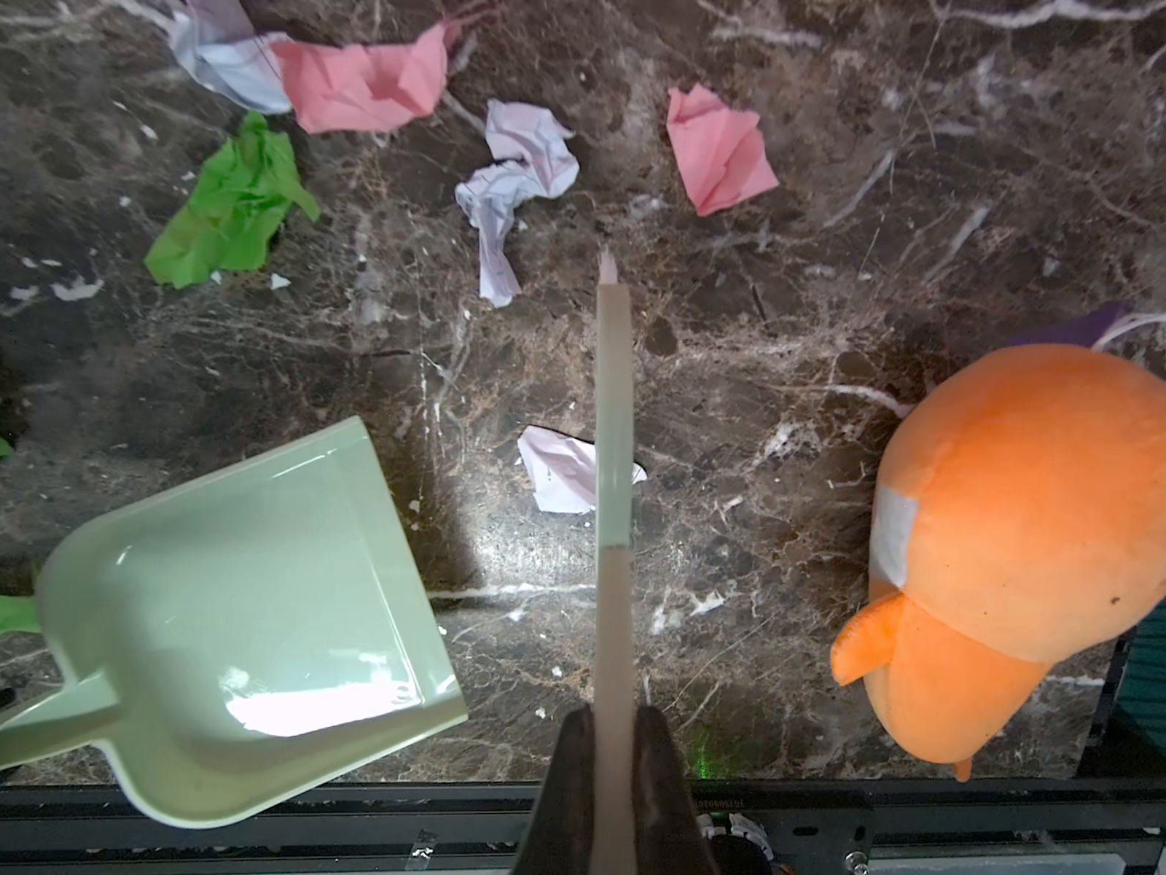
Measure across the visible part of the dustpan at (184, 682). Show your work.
Real span ≈ 12.3 cm
Edges: (117, 510), (239, 820)
Span in the image = √((239 − 117)² + (820 − 510)²) = 333 px
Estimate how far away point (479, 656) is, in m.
0.27
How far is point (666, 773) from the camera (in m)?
0.07
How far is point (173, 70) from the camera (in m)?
0.20
